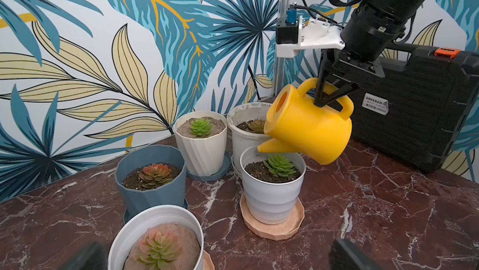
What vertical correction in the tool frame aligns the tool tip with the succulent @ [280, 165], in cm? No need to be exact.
The up/down move of the end effector in its own frame that lines it up with the succulent @ [280, 165] is 22 centimeters down.
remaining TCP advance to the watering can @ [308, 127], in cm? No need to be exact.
I'd say 28 centimeters.
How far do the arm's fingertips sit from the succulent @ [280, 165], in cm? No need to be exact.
Roughly 41 centimeters.
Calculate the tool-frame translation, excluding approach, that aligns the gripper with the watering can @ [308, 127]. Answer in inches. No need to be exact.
It's 6 inches right and 4 inches down in the gripper's frame.
